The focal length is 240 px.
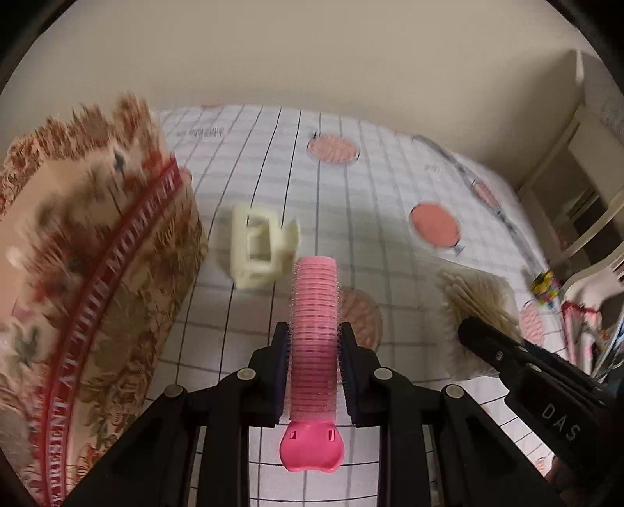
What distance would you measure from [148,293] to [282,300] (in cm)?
8.3

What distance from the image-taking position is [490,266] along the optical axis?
19.9 centimetres

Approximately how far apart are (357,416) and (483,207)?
1.024ft

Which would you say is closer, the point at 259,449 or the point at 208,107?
the point at 259,449

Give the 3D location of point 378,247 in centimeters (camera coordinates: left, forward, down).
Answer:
(-5.5, 18.5, -1.7)

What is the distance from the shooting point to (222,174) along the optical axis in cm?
20.2

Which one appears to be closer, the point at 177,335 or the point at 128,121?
the point at 128,121

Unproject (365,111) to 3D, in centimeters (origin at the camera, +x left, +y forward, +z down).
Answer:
(-8.4, 30.3, -23.9)

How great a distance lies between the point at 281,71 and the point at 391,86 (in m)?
0.16

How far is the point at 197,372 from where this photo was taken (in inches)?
4.78

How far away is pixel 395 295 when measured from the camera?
0.17 meters

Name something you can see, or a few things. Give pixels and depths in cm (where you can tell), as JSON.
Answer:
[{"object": "checked tablecloth", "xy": [351, 195], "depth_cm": 21.0}, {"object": "pink hair roller", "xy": [315, 296], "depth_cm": 11.9}, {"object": "floral-patterned box", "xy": [90, 273]}]

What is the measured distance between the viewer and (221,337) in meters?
0.14

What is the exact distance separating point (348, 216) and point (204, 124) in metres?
0.23

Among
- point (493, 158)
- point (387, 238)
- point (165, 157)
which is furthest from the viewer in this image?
point (493, 158)

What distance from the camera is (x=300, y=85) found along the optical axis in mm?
273

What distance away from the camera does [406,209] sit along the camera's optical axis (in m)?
0.21

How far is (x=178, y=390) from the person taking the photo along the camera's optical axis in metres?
0.06
